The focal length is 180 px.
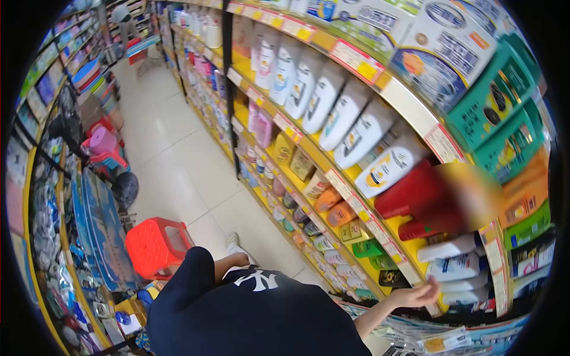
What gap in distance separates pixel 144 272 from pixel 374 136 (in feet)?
3.854

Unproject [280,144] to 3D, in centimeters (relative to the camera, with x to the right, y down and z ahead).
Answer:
(-0.9, -13.2, 62.6)

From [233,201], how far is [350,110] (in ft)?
4.036

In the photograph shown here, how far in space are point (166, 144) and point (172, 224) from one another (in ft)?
3.147

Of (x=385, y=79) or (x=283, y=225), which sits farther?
(x=283, y=225)

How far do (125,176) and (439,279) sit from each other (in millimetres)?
2121

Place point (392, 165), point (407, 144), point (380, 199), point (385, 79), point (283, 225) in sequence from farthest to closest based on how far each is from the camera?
point (283, 225)
point (380, 199)
point (392, 165)
point (407, 144)
point (385, 79)

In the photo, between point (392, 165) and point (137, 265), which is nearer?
point (392, 165)

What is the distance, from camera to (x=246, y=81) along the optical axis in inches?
21.24

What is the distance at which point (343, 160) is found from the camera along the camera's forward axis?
412 mm

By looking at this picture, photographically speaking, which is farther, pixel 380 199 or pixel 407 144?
pixel 380 199

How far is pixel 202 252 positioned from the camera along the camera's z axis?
325 mm

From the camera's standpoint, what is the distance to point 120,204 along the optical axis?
3.688 feet

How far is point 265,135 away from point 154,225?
2.580 ft

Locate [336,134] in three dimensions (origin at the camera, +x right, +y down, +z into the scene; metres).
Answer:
(0.124, -0.110, 0.396)

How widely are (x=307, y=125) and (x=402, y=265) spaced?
1.513 ft

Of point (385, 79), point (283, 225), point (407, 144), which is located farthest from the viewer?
point (283, 225)

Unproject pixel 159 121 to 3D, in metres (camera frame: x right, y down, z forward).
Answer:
(-1.463, -0.728, 1.707)

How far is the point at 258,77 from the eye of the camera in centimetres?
49.1

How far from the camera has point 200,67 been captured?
85.2 cm

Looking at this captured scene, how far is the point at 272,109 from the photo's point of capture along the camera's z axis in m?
0.510

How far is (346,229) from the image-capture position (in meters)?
0.602

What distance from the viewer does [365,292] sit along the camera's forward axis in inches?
28.45
